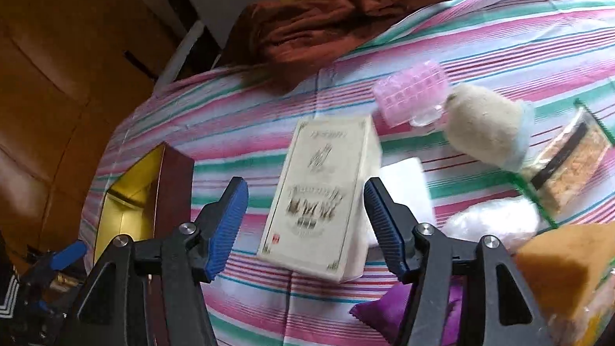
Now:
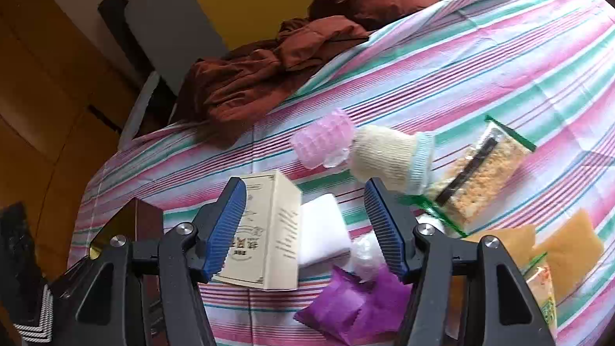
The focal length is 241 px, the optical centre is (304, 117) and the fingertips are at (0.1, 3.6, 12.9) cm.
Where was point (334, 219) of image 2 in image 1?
[418, 190]
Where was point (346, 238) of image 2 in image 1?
[429, 215]
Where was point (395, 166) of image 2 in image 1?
[501, 133]
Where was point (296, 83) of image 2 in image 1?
[373, 31]
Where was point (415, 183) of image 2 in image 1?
[519, 156]
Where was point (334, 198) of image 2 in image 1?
[419, 164]
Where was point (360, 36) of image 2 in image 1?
out of view
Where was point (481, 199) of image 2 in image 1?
[574, 187]
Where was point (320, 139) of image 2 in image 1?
[409, 91]
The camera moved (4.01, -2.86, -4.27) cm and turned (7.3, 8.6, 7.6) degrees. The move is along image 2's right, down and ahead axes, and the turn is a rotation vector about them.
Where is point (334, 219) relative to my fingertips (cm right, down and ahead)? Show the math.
In image 1: (418, 190)
Lens distortion: too large to triangulate
Depth by eye: about 19.4 cm
Right of the camera: about 2.6 cm
Down from the camera: about 8.8 cm
From the fingertips = (right, down, depth) - fingertips = (2.6, 8.8, 19.4) - (0.1, 3.6, 12.9) = (2.5, 5.2, 6.5) cm
Would the fingertips close on that exact spot? no
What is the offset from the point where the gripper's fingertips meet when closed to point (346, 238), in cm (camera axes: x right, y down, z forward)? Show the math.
In image 1: (429, 215)
Lens distortion: too large to triangulate
Depth by eye: about 18.1 cm
Right of the camera: about 3.5 cm
Down from the camera: about 10.1 cm
From the fingertips = (right, down, depth) - fingertips = (3.5, 10.1, 18.1) - (0.1, 3.6, 12.9) = (3.4, 6.5, 5.2) cm
Would the fingertips close on that exact spot? no
